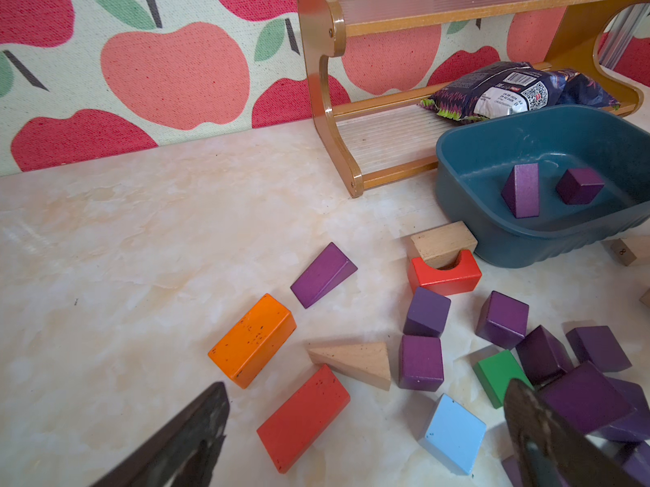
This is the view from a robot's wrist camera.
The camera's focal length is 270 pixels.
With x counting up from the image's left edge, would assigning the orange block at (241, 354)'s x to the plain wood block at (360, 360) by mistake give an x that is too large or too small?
Too small.
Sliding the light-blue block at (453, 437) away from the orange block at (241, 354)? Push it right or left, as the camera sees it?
Right.
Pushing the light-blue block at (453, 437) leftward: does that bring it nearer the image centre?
Yes.
